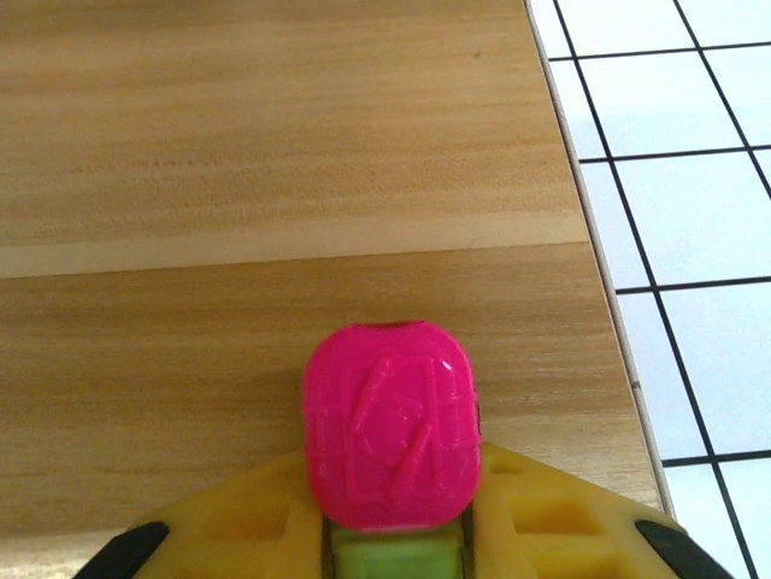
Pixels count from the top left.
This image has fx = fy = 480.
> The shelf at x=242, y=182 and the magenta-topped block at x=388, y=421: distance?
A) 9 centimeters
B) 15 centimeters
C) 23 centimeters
A
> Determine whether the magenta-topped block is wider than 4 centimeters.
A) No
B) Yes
A
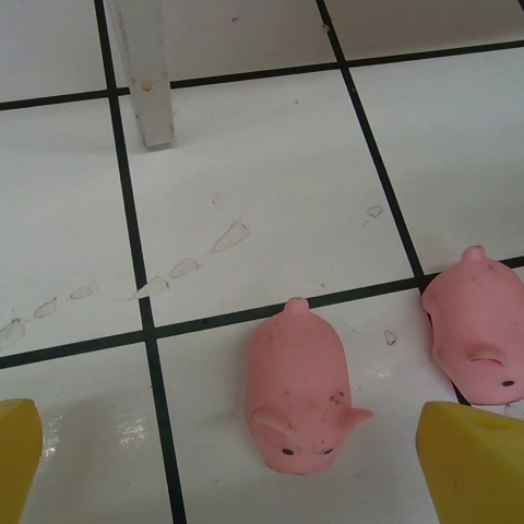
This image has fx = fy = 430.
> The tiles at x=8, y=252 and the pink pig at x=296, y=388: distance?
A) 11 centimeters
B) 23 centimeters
A
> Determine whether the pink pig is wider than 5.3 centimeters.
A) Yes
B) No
B
